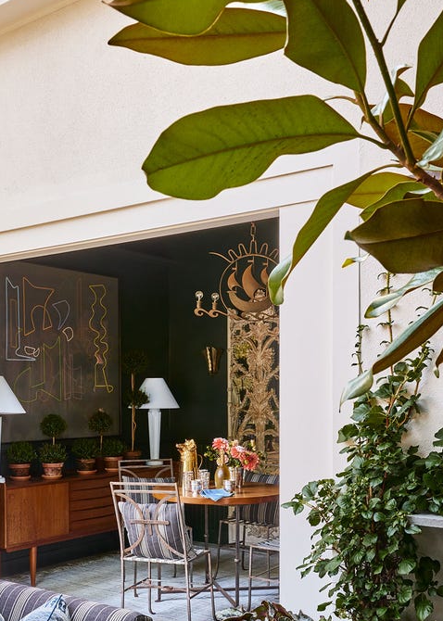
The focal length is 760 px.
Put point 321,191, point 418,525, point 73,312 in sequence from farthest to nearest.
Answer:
1. point 73,312
2. point 321,191
3. point 418,525

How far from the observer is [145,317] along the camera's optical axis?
26.5 feet

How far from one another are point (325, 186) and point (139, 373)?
15.6 feet

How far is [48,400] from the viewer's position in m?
6.92

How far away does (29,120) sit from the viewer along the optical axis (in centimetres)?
461

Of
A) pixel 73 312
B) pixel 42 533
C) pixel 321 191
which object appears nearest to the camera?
pixel 321 191

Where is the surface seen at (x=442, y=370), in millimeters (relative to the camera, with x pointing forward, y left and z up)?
(3101, -860, -243)

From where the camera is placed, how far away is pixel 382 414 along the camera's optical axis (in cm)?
311

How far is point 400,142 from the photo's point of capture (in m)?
0.51

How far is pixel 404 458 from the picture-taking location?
9.92 ft

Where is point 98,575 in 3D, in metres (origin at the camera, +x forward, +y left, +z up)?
(6.23, 1.04, -2.24)

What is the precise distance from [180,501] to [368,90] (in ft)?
9.04

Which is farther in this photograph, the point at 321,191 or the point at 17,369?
the point at 17,369

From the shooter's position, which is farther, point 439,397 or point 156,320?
point 156,320

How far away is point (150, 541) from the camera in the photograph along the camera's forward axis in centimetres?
505

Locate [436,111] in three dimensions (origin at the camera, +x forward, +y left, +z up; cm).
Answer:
(308, -80, 74)

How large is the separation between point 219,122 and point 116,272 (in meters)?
7.41

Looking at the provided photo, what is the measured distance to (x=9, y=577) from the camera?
6046mm

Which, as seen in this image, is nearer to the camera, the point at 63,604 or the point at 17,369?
the point at 63,604

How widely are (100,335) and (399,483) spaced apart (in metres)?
4.98

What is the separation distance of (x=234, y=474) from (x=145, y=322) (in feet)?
9.47

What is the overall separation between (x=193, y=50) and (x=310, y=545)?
312 centimetres

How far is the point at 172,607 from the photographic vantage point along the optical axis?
532 centimetres
